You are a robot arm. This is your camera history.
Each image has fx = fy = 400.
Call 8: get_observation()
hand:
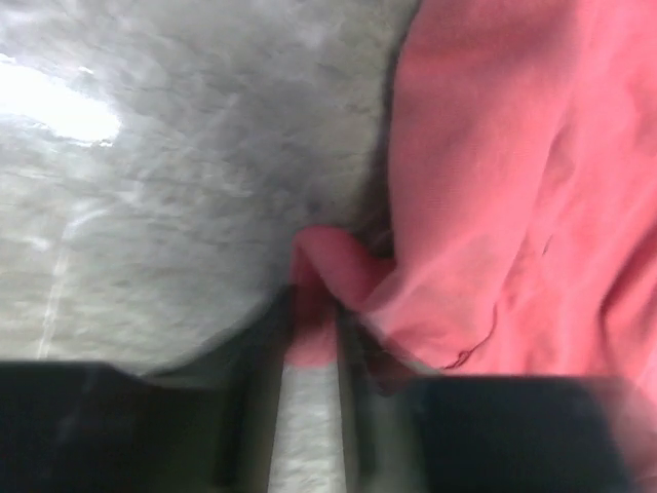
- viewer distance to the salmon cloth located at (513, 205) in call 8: 12.2 centimeters.
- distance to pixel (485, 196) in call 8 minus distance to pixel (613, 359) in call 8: -10.1 centimeters.
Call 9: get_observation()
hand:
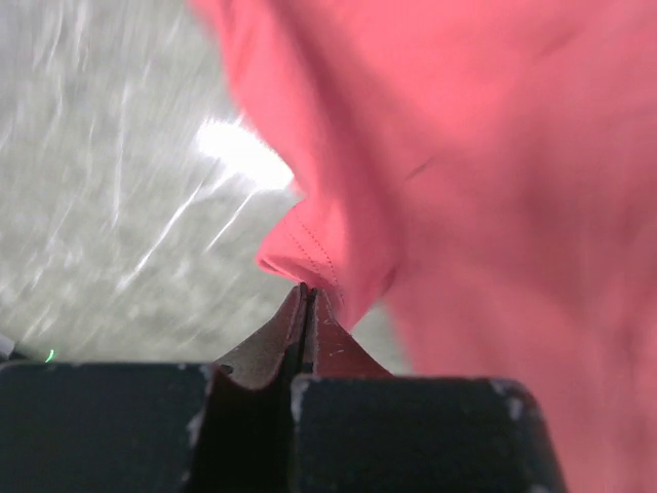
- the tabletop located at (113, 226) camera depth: 28.7 centimeters.
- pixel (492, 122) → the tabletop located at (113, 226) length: 25.6 centimeters.
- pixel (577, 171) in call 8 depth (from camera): 14.7 centimeters.
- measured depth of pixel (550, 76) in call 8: 10.7 centimeters.
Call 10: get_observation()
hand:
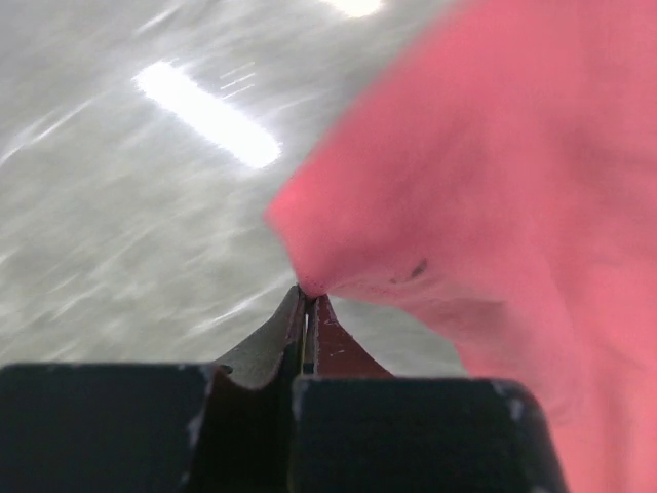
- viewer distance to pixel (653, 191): 18.9 centimeters.
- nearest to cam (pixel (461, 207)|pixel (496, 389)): Pixel (496, 389).
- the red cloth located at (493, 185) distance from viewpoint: 19.3 centimeters.
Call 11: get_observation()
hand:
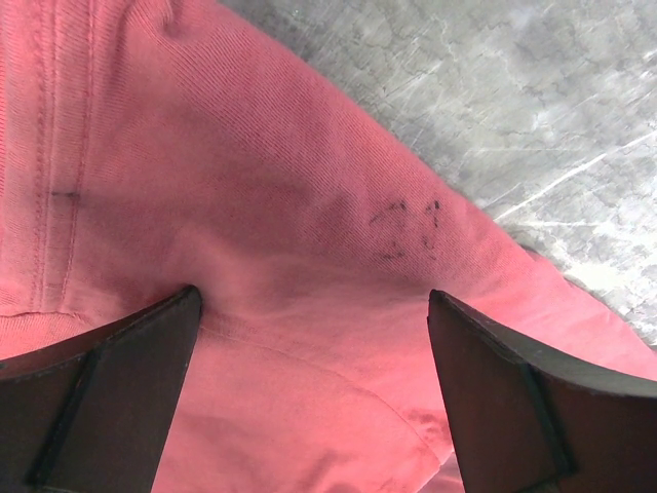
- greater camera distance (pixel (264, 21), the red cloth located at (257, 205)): The red cloth located at (257, 205).
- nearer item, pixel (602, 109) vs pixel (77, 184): Pixel (77, 184).
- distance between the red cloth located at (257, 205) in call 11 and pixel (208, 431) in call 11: 13.0 centimeters.
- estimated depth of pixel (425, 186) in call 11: 13.3 centimeters.
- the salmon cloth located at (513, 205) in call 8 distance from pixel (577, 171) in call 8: 4.6 centimeters.
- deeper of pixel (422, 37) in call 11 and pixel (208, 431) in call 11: Pixel (208, 431) in call 11.
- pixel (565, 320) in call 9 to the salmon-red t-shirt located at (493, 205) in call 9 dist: 7.7 centimeters.
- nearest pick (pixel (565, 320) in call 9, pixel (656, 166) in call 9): Pixel (656, 166) in call 9.
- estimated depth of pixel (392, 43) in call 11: 11.3 centimeters.
